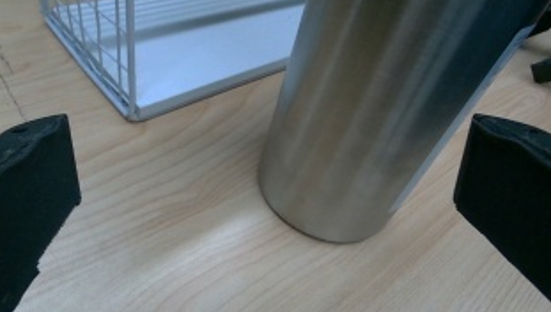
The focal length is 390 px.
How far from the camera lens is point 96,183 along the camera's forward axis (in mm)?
216

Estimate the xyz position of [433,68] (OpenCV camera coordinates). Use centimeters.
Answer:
(5.9, -3.3, 14.8)

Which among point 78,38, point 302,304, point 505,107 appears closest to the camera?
point 302,304

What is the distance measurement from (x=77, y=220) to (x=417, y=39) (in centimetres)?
18.3

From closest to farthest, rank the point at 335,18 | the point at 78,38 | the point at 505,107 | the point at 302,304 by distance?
1. the point at 335,18
2. the point at 302,304
3. the point at 78,38
4. the point at 505,107

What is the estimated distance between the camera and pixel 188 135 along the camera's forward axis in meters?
0.260

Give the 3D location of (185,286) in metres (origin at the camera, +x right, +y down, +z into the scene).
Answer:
(-0.045, 0.064, 0.188)

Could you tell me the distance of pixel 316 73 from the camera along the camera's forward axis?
0.562ft

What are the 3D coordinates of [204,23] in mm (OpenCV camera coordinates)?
(-65, -121, 342)

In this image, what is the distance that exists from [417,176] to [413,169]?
0.037ft

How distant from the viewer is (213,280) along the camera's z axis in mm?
194

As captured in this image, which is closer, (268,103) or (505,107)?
(268,103)

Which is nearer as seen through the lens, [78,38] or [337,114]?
[337,114]

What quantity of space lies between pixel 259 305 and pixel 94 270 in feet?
0.269

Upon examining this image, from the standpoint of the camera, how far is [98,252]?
0.617 ft

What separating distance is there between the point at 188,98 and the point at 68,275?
0.146 metres

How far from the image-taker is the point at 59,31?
1.000 ft

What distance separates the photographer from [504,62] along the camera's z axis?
0.515ft

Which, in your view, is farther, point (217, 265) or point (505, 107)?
point (505, 107)

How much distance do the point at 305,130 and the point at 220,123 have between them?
0.344ft

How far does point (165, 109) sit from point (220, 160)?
0.189 ft

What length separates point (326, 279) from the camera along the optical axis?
210 mm

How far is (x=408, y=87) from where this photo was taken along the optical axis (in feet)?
0.509
